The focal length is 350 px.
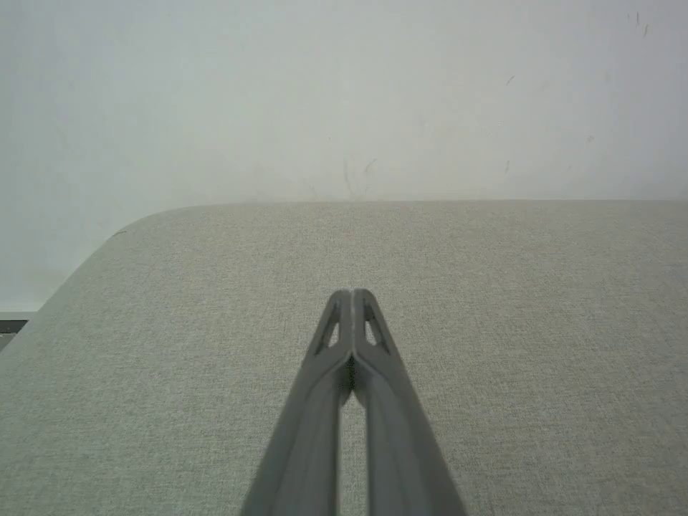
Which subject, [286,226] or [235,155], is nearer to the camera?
[286,226]

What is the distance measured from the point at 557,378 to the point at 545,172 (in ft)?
1.55

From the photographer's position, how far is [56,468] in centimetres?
19.9

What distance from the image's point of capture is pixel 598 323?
0.760ft

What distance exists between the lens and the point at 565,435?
0.588 feet

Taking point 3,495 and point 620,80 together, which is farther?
point 620,80

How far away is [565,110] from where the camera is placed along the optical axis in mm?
510

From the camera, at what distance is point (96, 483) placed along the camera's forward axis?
190 millimetres

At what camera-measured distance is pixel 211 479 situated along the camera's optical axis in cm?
18.5

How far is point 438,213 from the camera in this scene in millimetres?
381

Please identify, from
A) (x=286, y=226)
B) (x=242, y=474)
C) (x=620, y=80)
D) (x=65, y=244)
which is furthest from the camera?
(x=65, y=244)

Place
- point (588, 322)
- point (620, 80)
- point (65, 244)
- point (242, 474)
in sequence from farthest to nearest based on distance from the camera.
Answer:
point (65, 244) > point (620, 80) > point (588, 322) > point (242, 474)

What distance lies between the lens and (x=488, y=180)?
578 mm

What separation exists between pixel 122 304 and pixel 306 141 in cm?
35.3

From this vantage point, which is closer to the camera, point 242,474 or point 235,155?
point 242,474

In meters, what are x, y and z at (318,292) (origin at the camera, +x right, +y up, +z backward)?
(-0.021, -0.027, -0.287)

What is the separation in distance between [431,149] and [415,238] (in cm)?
27.4

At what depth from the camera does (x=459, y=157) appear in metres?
0.56

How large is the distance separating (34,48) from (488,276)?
657 mm

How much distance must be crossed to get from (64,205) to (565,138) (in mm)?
847

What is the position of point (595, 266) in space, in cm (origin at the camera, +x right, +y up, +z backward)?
(20.7, -0.8, -27.8)

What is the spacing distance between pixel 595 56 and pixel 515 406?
532mm

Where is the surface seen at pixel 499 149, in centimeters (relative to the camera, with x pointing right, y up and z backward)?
(24.8, 17.4, -54.7)
